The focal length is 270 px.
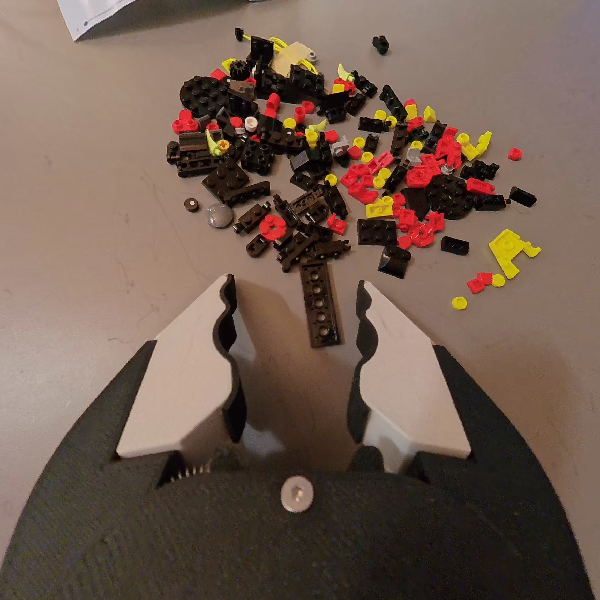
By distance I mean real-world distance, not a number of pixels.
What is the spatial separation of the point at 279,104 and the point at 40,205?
6.20 inches

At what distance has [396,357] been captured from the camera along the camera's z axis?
85 mm

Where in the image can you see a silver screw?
[296,493]

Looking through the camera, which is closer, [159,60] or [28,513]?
[28,513]

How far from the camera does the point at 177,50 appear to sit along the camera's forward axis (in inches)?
7.77

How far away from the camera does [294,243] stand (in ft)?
0.537

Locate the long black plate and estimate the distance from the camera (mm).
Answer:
(319, 304), 155 mm

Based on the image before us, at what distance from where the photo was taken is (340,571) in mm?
40

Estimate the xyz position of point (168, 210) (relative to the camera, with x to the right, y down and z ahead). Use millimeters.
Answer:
(-78, -52, 165)

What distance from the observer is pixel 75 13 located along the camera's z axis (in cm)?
19.1

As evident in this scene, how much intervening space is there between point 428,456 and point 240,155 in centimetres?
18.4

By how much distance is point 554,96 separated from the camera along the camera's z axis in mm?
220

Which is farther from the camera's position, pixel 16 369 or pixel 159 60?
pixel 159 60

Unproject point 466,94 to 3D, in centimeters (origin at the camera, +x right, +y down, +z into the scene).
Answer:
(12.7, -15.6, 21.3)

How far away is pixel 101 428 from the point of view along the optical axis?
0.064m

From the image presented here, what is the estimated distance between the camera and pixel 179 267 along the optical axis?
15.6 centimetres

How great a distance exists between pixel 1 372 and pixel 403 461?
7.18 inches

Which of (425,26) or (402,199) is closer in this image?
(402,199)

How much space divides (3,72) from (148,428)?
257 millimetres

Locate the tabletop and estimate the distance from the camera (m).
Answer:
[80, 227], 0.157 m
